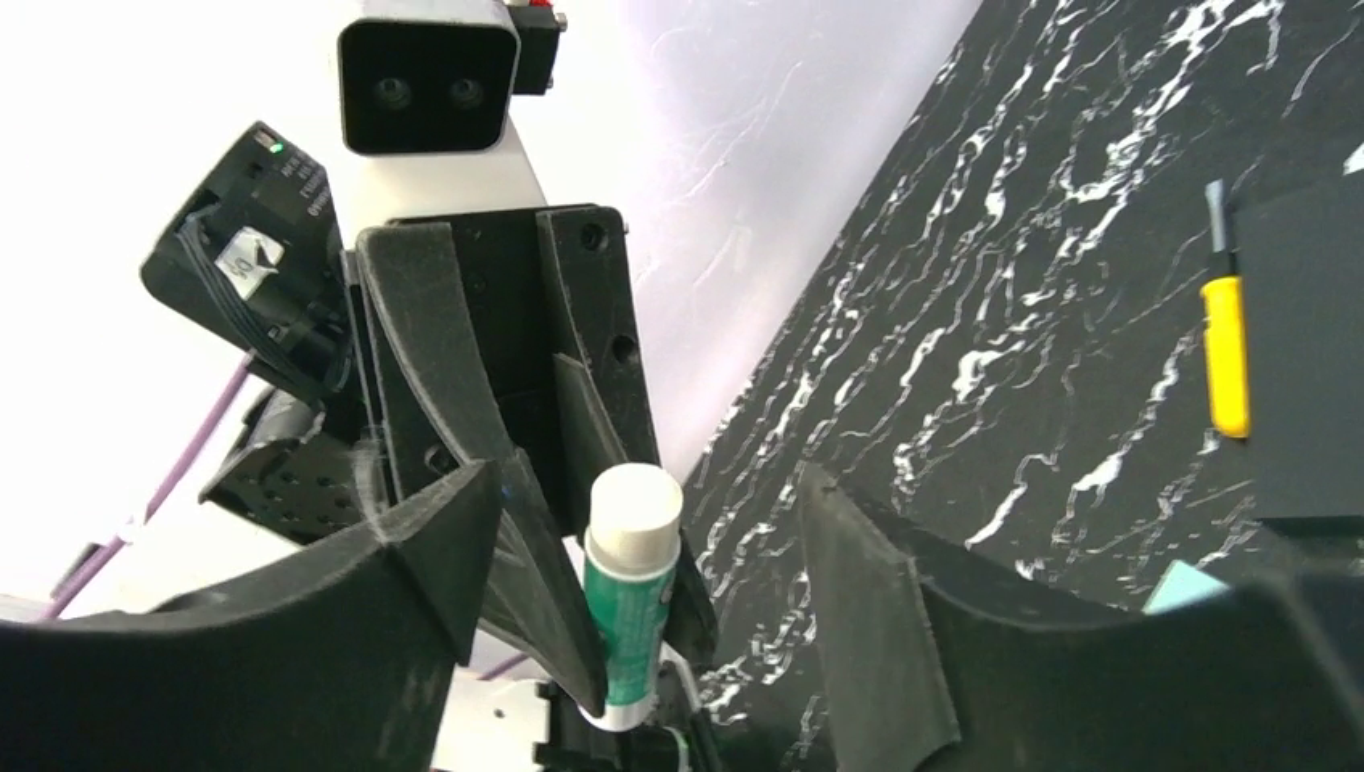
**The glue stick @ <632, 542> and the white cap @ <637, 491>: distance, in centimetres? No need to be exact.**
1 centimetre

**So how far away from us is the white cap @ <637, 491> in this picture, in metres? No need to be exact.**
0.13 metres

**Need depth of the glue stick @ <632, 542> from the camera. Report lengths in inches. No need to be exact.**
5 inches

